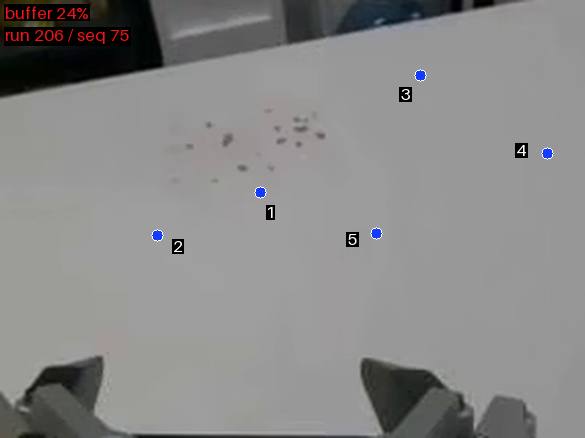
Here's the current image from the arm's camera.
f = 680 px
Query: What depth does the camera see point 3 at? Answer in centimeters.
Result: 54.5 cm
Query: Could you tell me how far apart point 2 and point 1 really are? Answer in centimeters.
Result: 7.4 cm
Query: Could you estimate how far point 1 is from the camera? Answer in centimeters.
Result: 44.9 cm
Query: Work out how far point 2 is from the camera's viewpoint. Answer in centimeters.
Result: 42.5 cm
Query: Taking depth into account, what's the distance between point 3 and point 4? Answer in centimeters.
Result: 13.4 cm
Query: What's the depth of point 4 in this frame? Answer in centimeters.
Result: 44.7 cm
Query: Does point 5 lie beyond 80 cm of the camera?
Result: No
